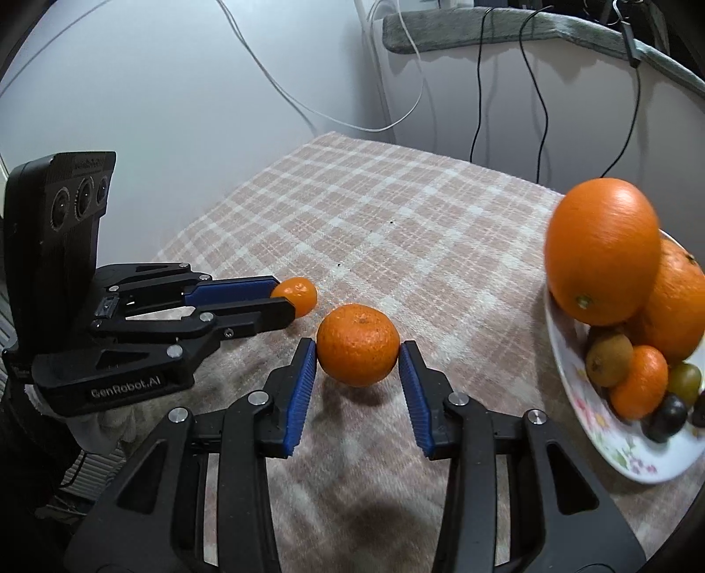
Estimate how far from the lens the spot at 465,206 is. 0.215 meters.
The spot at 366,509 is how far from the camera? 0.093 meters.
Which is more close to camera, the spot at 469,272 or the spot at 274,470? The spot at 274,470.
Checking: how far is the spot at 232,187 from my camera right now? 0.363 meters.
